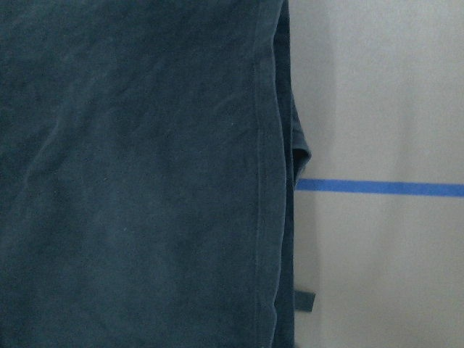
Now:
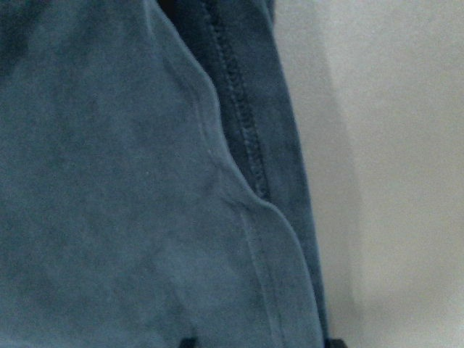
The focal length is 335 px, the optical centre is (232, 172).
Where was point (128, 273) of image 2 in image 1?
out of view
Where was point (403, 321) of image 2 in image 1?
out of view
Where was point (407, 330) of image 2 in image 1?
out of view
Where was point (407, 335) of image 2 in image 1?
out of view
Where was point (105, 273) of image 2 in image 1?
out of view
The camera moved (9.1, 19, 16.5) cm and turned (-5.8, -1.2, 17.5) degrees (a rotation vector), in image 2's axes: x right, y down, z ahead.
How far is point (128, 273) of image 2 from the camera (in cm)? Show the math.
Same point in image 1: out of view, so can't triangulate
Depth by eye ~ 14.7 cm
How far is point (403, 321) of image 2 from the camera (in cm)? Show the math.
Same point in image 1: out of view, so can't triangulate
Depth by eye ~ 14.1 cm
